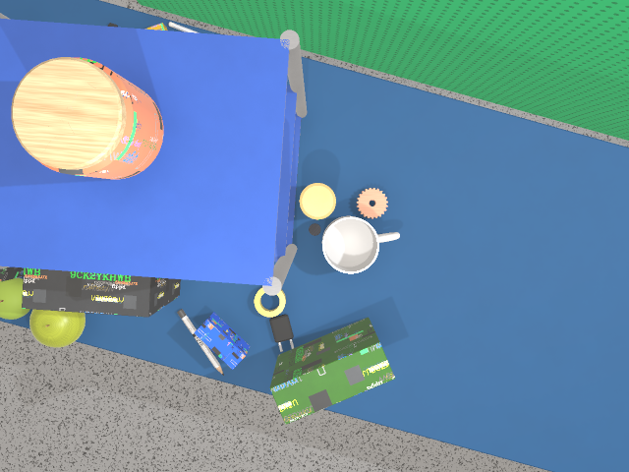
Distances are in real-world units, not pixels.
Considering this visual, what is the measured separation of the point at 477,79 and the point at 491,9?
560 mm

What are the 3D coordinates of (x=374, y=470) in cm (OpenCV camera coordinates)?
(17.6, 68.2, 208.5)

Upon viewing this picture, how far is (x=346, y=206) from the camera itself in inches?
45.91

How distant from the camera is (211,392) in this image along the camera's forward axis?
6.811 ft

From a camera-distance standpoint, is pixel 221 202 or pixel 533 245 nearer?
pixel 221 202

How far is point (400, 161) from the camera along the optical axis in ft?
3.814

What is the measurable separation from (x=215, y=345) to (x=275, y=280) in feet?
1.578

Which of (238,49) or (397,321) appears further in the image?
(397,321)

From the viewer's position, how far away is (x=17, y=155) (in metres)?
0.646

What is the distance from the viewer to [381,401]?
118.1 centimetres

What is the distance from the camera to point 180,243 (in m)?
0.650

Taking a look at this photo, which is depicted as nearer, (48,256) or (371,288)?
(48,256)

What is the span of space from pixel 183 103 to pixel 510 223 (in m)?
0.689

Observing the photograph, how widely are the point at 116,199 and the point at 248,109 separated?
14.4 centimetres

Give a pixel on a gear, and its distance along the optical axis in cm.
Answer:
(377, 206), 114.4 cm

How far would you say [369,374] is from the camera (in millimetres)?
965

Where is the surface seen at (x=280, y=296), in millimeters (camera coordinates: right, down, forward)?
(-55, 97, 1154)

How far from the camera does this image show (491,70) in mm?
1670
